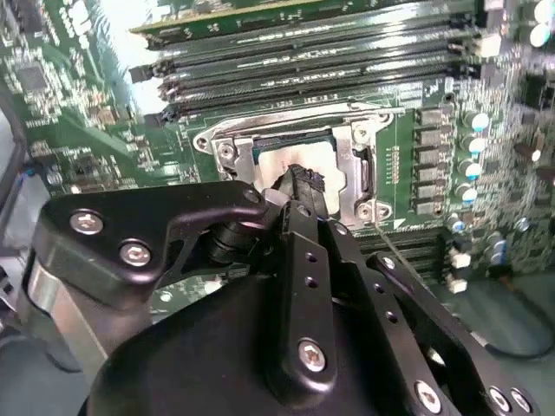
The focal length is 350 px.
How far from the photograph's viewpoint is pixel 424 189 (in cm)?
18.5

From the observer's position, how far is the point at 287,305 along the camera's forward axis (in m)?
0.071

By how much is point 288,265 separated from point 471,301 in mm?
181

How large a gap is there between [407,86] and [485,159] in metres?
0.062

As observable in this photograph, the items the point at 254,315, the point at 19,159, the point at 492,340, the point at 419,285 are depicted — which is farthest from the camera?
the point at 492,340

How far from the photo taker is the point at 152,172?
0.622ft

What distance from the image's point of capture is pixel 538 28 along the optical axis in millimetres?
146

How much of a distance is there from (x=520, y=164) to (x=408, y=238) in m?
0.071

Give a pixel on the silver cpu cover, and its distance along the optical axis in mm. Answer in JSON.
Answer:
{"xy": [355, 170], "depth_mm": 179}

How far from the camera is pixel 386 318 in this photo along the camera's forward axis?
0.271 ft

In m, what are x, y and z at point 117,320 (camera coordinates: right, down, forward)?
(-0.030, 0.022, 0.066)

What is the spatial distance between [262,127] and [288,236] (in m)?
0.089

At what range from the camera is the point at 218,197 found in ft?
0.333

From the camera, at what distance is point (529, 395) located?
0.083 m

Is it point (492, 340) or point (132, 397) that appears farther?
point (492, 340)

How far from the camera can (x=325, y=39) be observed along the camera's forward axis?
0.154m

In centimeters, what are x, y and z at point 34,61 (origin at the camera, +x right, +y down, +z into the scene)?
(-11.5, -6.9, 16.2)

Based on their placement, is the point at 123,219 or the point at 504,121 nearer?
the point at 123,219
